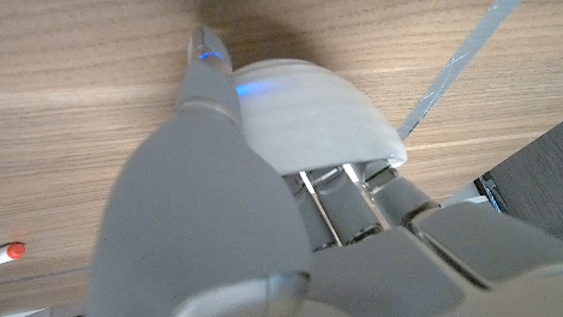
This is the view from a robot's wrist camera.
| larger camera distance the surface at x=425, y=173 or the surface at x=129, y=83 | surface at x=425, y=173 |
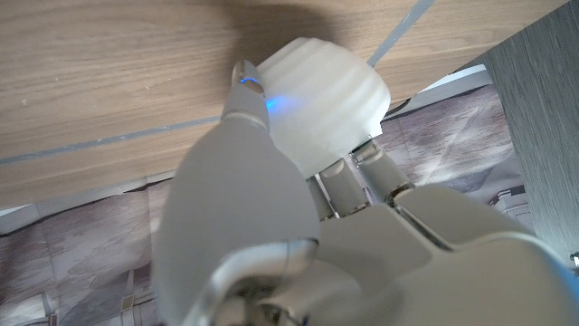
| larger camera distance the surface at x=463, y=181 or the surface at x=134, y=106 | surface at x=463, y=181 |
